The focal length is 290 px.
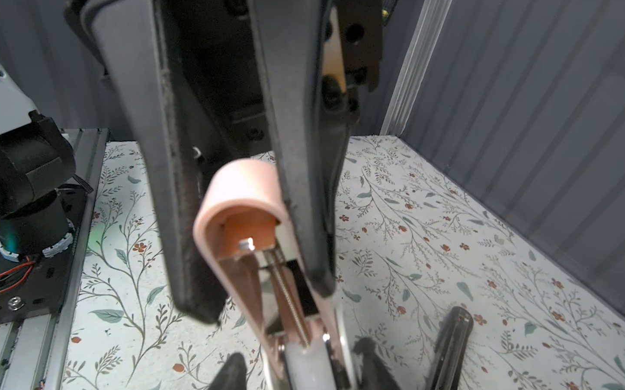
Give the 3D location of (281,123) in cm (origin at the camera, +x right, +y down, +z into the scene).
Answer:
(-0.7, -1.4, 6.3)

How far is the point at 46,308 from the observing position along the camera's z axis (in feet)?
0.94

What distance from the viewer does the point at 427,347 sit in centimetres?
34.8

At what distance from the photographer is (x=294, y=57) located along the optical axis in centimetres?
6.5

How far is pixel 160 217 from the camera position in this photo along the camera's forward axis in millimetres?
62

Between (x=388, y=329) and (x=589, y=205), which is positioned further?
(x=589, y=205)

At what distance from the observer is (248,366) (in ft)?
0.95

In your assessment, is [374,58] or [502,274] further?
[502,274]

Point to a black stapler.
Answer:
(443, 367)

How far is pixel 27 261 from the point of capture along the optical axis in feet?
1.04

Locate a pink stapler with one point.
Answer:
(236,192)

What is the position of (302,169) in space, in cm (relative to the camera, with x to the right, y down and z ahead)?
(-0.2, -0.5, 6.0)

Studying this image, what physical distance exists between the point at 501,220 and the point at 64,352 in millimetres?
710

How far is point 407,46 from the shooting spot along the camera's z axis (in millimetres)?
777

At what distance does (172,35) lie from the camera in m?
0.08

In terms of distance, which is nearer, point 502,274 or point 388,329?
point 388,329

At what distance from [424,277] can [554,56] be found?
45.3 cm

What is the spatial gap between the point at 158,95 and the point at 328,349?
0.259 feet

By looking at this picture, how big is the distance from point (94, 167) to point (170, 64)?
53.1cm
